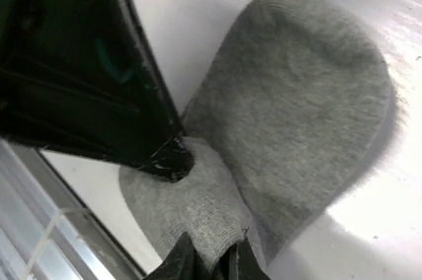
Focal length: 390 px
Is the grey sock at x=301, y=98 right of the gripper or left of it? right
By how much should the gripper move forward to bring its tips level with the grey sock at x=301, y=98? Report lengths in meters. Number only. 0.055
